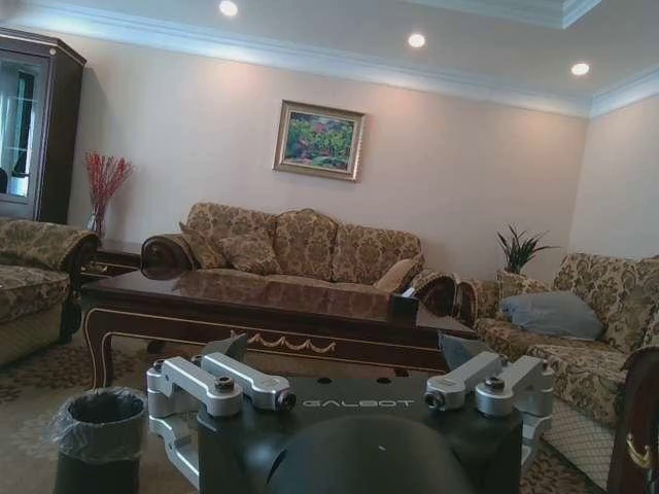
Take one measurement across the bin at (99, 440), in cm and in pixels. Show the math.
True size ≈ 21.4 cm
Endpoints: (56, 440), (141, 441)
Apparent size = √((141 - 56)² + (441 - 440)²) = 85 px
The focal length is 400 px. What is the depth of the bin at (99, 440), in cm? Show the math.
Depth = focal length × true size / apparent size = 400 × 21.4 / 85 = 100.7 cm
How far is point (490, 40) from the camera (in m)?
3.169
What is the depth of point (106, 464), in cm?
107.8
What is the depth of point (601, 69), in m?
3.355
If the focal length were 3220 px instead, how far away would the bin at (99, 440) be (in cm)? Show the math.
Depth = focal length × true size / apparent size = 3220 × 21.4 / 85 = 810.7 cm
